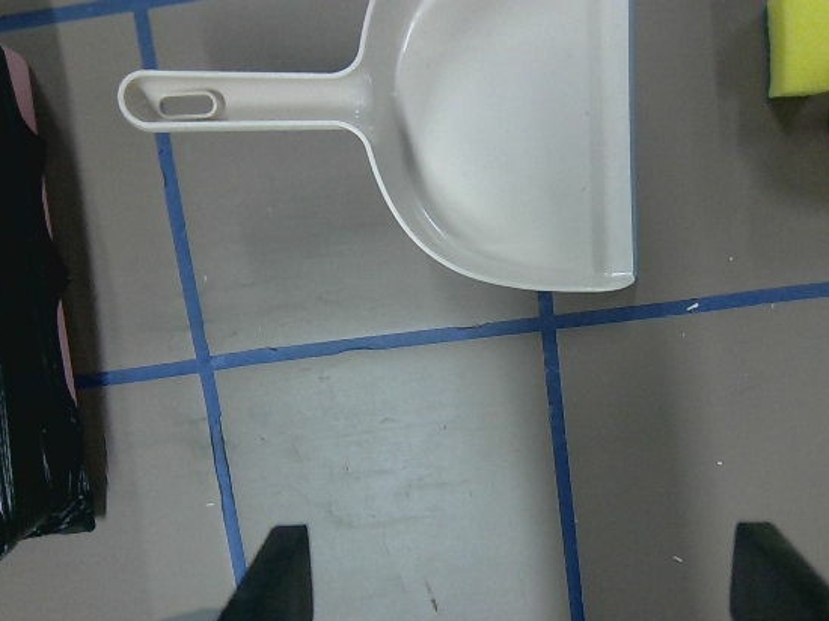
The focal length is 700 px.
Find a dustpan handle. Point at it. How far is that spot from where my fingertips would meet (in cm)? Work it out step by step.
Where the fingertips would meet: at (522, 531), depth ≈ 15.9 cm
Dustpan handle: at (163, 101), depth ≈ 38.8 cm
Forward = object depth - fingertip depth = 38.8 - 15.9 = 22.9 cm
Right of the fingertips ≈ -18.2 cm
Down from the fingertips ≈ -18.2 cm
Distance = √(forward² + right² + down²) = √(22.9² + (-18.2)² + (-18.2)²) = 34.5 cm
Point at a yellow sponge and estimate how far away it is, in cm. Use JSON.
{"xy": [816, 36], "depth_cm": 42.1}
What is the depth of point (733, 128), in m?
0.457
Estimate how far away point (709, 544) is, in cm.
49.6
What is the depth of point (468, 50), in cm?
45.1
